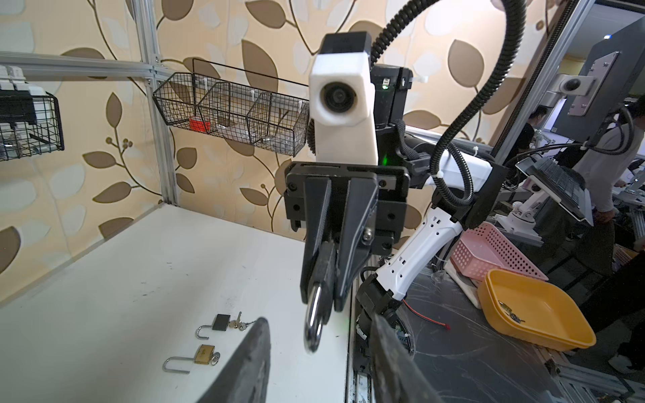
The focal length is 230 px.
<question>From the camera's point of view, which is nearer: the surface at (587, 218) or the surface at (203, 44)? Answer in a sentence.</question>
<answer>The surface at (587, 218) sits closer.</answer>
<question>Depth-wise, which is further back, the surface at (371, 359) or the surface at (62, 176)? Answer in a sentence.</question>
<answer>The surface at (62, 176) is further away.</answer>
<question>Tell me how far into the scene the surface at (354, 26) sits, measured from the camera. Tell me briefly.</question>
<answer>Approximately 22.3 inches.</answer>
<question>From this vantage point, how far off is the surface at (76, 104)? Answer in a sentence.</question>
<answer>I'd say 20.7 inches.</answer>
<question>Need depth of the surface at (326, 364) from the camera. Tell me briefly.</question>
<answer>About 18.7 inches from the camera.</answer>
